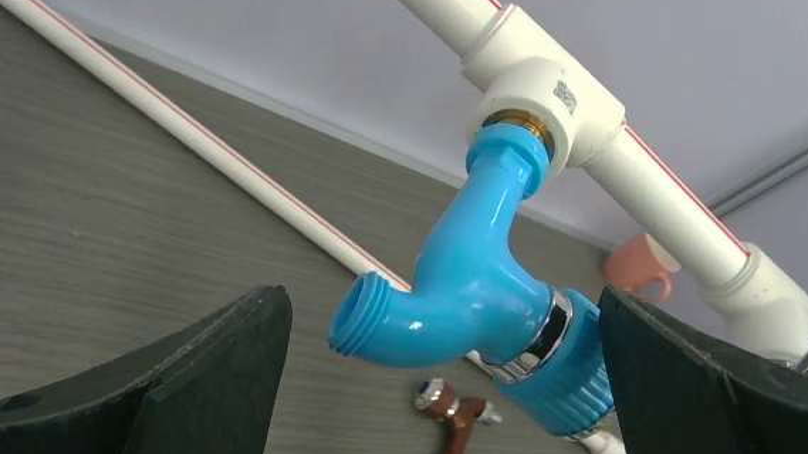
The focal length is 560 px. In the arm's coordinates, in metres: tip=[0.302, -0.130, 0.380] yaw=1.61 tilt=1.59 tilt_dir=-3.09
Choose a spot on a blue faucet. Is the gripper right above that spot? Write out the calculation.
Blue faucet: pixel (475, 298)
Spot straight below the gripper: (443, 305)
Gap right in the picture ≈ 0.002 m
Gap up in the picture ≈ -0.003 m
Picture right, in the arm's axes = (cos(yaw), sin(yaw)) = (cos(1.61), sin(1.61)) = (-0.039, 0.999)
Picture up, in the arm's axes = (-sin(yaw), cos(yaw)) = (-0.999, -0.039)
Move = gap right × picture right + gap up × picture up = 0.002 × (-0.039, 0.999) + (-0.003) × (-0.999, -0.039) = (0.003, 0.002) m
Goal = tip + move = (0.302, -0.130) + (0.003, 0.002) = (0.305, -0.128) m
Length of the move = √(0.003² + 0.002²) = 0.004 m
Lined up (within 0.02 m)? 0.004 < 0.02, so yes
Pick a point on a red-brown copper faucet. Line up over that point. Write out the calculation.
Red-brown copper faucet: pixel (436, 397)
Spot straight below the gripper: (443, 305)
Gap right in the picture ≈ 0.231 m
Gap up in the picture ≈ 0.157 m (measured parallel to the ground, though from here the point appears below the landing spot)
Picture right, in the arm's axes = (cos(yaw), sin(yaw)) = (cos(1.61), sin(1.61)) = (-0.039, 0.999)
Picture up, in the arm's axes = (-sin(yaw), cos(yaw)) = (-0.999, -0.039)
Move = gap right × picture right + gap up × picture up = 0.231 × (-0.039, 0.999) + 0.157 × (-0.999, -0.039) = (-0.166, 0.225) m
Goal = tip + move = (0.302, -0.130) + (-0.166, 0.225) = (0.136, 0.095) m
Length of the move = √((-0.166)² + 0.225²) = 0.280 m
Lined up before the move (within 0.02 m)? 0.280 ≥ 0.02, so no
